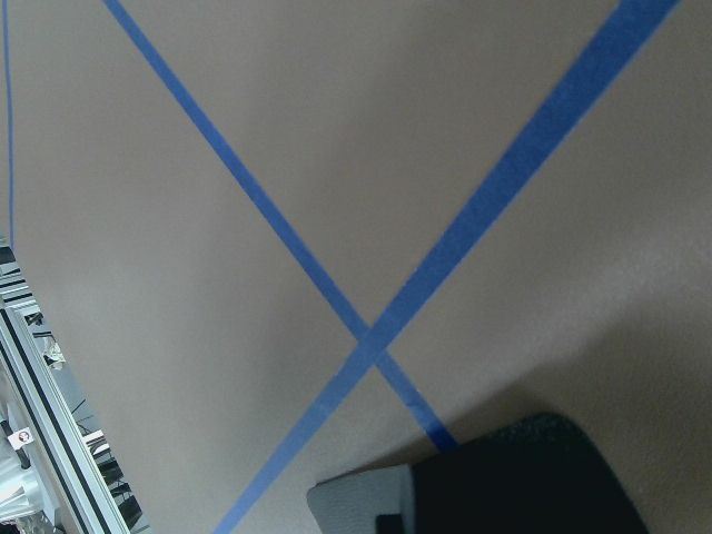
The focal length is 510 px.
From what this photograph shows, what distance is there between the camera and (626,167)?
122 millimetres

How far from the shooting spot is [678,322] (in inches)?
4.84

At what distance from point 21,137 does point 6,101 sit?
40mm

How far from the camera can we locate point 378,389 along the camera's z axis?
20.6 cm

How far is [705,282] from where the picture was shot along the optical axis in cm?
11.7

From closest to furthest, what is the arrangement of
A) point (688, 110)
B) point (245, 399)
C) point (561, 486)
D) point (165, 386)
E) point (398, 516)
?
1. point (688, 110)
2. point (561, 486)
3. point (398, 516)
4. point (245, 399)
5. point (165, 386)

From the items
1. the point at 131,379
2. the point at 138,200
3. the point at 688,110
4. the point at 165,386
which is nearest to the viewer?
the point at 688,110

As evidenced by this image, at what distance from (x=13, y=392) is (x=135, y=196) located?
976mm

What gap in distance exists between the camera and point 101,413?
0.501 meters

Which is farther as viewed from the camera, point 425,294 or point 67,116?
point 67,116

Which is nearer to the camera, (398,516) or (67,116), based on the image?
(398,516)

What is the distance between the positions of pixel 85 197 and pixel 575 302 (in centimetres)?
36.5

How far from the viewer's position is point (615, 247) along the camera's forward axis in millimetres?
129

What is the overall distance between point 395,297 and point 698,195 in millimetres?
99

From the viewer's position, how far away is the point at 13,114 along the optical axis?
1.510 feet

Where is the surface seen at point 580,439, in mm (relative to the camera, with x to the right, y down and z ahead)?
(64, 50, 147)

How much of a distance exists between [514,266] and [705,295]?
0.047 meters

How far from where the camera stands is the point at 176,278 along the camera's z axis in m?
0.311

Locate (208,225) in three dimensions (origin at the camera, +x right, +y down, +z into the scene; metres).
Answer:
(-0.077, -0.021, 0.267)

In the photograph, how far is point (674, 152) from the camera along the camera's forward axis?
11.5 cm

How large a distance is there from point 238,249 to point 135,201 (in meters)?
0.113

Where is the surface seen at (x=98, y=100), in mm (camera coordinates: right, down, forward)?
(-163, -104, 324)

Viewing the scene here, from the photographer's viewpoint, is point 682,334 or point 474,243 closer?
point 682,334
